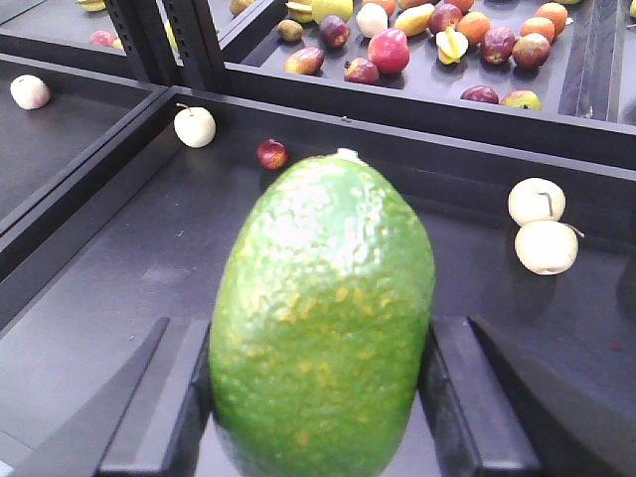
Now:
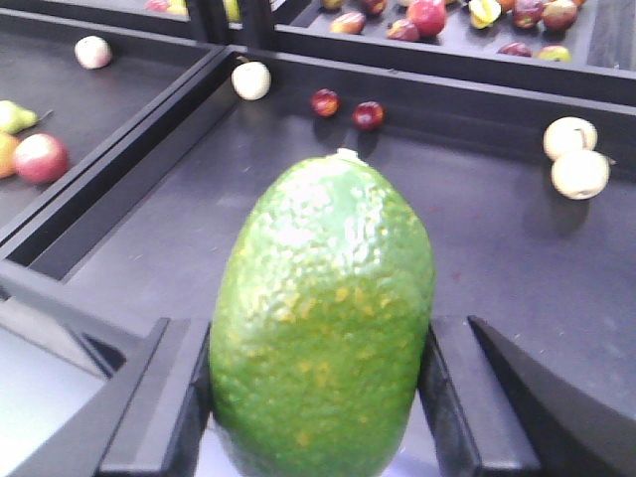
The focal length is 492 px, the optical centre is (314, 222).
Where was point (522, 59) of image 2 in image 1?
[487, 106]
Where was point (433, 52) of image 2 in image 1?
[392, 96]
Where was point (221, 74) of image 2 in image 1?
[162, 118]
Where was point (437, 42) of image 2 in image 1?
[400, 80]
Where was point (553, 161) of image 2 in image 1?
[518, 225]
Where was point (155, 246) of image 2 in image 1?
[67, 333]
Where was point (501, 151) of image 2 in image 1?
[462, 212]
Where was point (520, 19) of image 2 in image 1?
[489, 54]
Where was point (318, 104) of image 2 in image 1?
[265, 156]
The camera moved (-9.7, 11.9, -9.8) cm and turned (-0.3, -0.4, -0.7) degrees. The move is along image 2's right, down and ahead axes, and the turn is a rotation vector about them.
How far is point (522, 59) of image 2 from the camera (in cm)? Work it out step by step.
Match in image 1: (487, 106)
Lens distortion: small
Without the rotation = (487, 106) rotated by (0.3, 0.4, 0.7) degrees = (493, 105)
Shift in y = 105 - 59 = 46 px
Pixels from centre = 105 - 222 = -117 px
Depth = (focal length * move down - pixels from centre * move ahead) / shift = (492 * 11.9 - (-117) * (-9.8)) / 46 = (5854.8 - 1146.6) / 46 = 4708.2 / 46 = 102.4 cm
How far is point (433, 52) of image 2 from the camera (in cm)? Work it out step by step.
Match in image 1: (392, 96)
Lens distortion: small
Without the rotation = (392, 96) rotated by (0.3, 0.4, 0.7) degrees = (397, 94)
Shift in y = 94 - 52 = 42 px
Pixels from centre = 94 - 222 = -128 px
Depth = (focal length * move down - pixels from centre * move ahead) / shift = (492 * 11.9 - (-128) * (-9.8)) / 42 = (5854.8 - 1254.4) / 42 = 4600.4 / 42 = 109.5 cm
